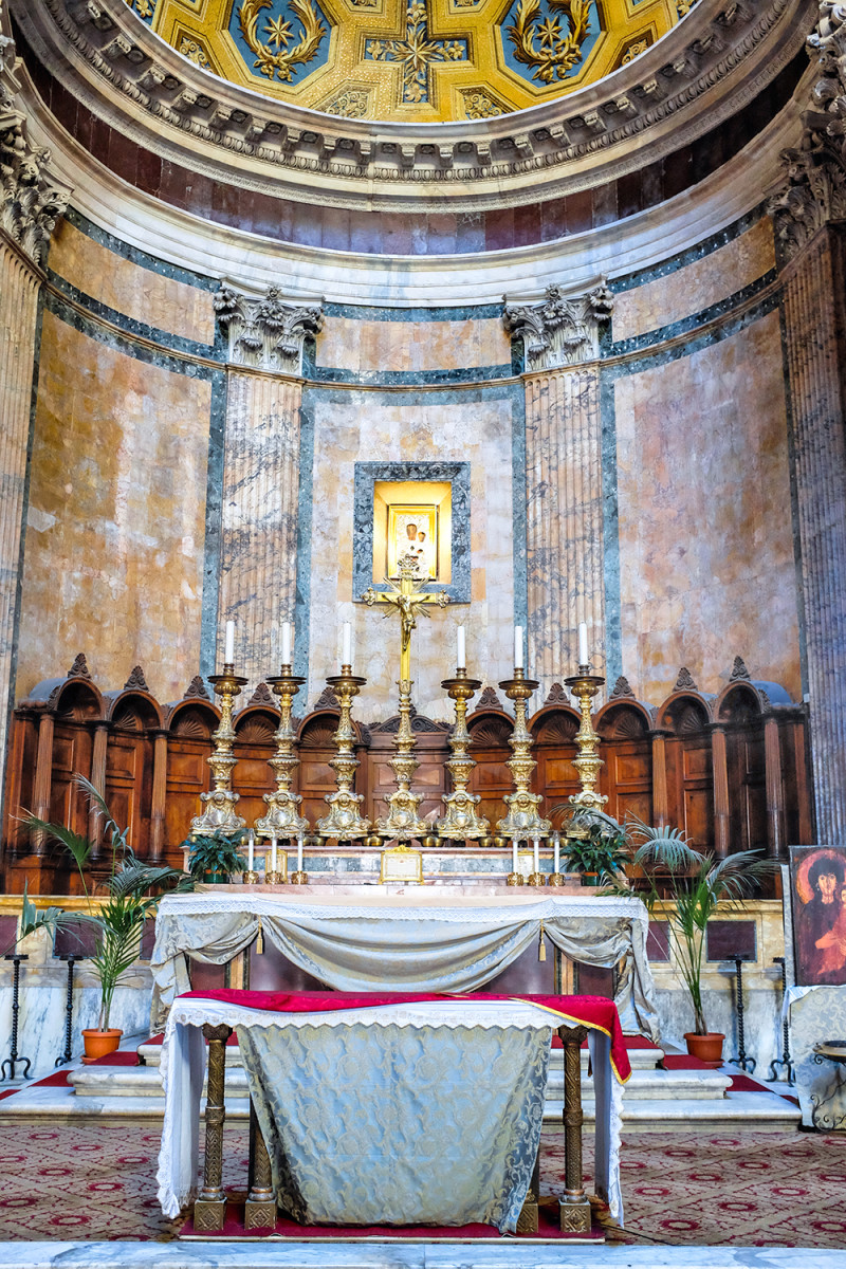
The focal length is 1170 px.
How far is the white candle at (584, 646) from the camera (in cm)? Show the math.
Endpoints: (582, 622), (584, 665)
Real size ≈ 35.2 cm
Size in pixels = √((584 − 582)² + (665 − 622)²) = 43 px
Distance = focal length × real size ÷ size in pixels = 1170 × 35.2 ÷ 43 = 957.8 cm
